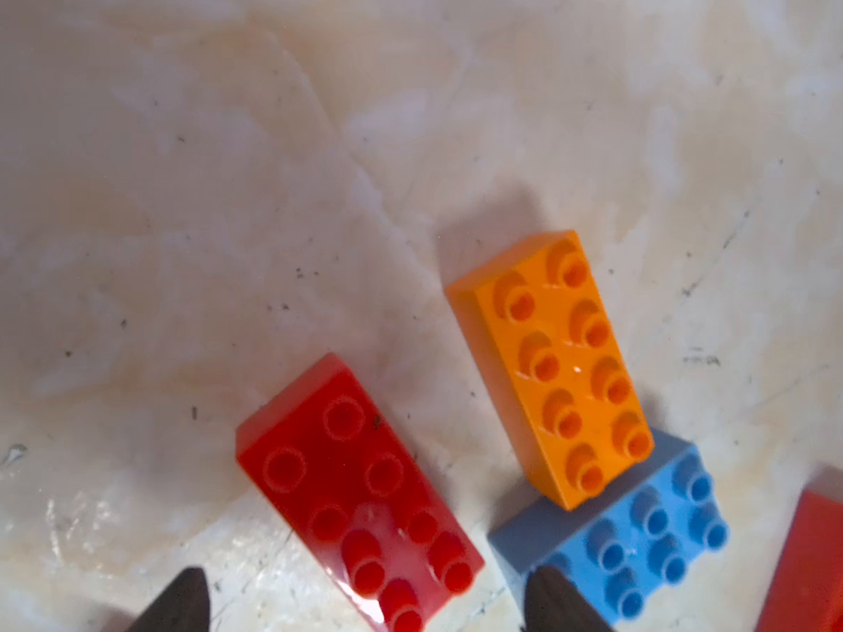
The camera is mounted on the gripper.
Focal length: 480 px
[request] Fingertips to the loose red brick near <358, 502>: how far?
[reply] 0.021 m.
